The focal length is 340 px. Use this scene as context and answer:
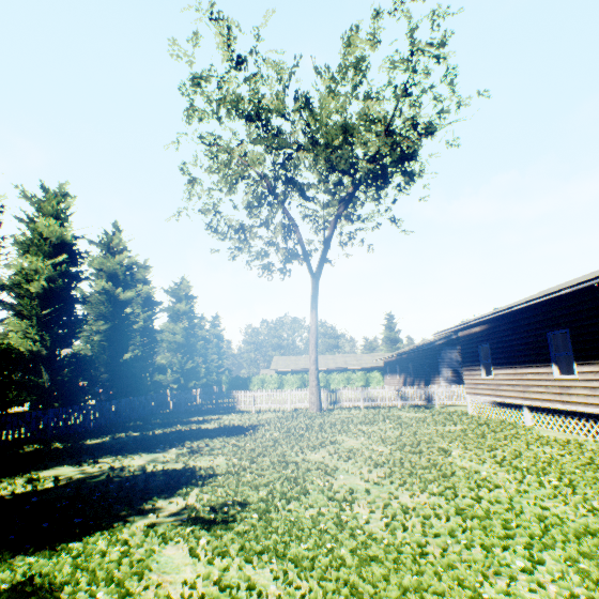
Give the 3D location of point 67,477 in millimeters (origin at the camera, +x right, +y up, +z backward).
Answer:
(-5323, -4107, -7480)

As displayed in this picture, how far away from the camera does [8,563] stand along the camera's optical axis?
12.3ft

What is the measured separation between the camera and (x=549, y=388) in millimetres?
12259

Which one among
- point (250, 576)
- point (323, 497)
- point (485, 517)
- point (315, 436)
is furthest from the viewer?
point (315, 436)

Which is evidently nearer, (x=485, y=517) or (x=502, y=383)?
(x=485, y=517)

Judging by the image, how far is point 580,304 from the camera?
10.9 meters

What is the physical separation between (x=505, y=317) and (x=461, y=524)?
12.0 meters

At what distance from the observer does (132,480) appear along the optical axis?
284 inches

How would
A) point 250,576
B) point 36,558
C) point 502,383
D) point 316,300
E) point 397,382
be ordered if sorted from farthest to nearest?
point 397,382 > point 316,300 > point 502,383 > point 36,558 > point 250,576

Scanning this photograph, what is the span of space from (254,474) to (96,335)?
17.3 metres

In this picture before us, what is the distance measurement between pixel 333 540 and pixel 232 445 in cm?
727

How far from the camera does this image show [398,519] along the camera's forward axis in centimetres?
493

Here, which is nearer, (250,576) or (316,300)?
(250,576)

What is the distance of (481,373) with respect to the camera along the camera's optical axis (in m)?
16.9

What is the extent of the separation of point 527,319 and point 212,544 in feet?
44.9

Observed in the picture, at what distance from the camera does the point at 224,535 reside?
14.9 feet

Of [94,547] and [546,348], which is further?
[546,348]

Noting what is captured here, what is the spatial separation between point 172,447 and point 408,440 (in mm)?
7557

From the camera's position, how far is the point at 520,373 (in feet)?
45.6

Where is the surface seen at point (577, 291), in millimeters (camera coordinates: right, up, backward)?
(8133, 192, -10352)

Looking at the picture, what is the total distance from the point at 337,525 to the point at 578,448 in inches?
329

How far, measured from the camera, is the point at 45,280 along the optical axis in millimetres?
16175

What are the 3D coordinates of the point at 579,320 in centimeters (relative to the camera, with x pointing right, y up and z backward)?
(870, -70, -1094)
